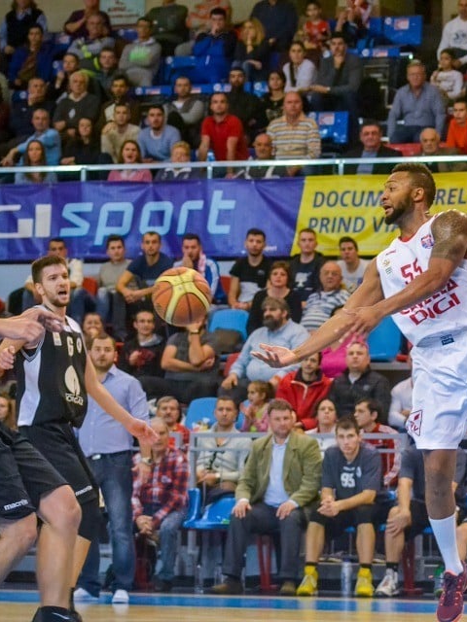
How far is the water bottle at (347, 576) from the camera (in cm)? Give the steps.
Opposite edges: (347, 561), (347, 596)
True size ≈ 31.1 cm
Apparent size = 596 − 561 = 35 px
Focal length ≈ 1360 px
Depth = focal length × true size ÷ apparent size = 1360 × 31.1 ÷ 35 = 1208.5 cm
